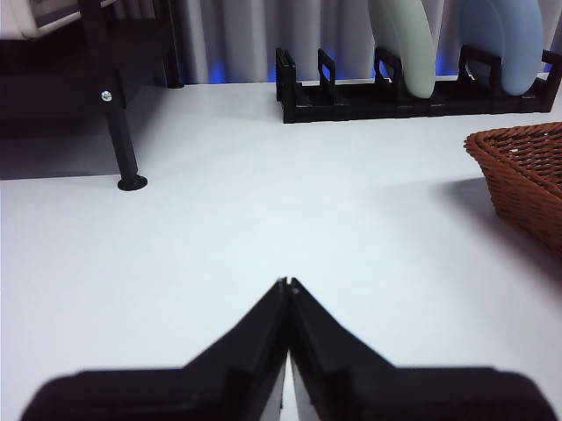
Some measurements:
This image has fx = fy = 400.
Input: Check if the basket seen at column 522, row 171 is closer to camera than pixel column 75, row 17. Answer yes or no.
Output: Yes.
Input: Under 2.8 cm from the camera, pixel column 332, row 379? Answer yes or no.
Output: No.
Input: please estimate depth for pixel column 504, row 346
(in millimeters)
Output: 249 mm.
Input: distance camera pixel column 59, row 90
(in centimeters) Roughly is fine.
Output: 34 cm.
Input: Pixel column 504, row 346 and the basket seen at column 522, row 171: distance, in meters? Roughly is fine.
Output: 0.13 m.
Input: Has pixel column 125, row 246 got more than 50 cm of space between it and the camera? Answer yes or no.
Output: No.
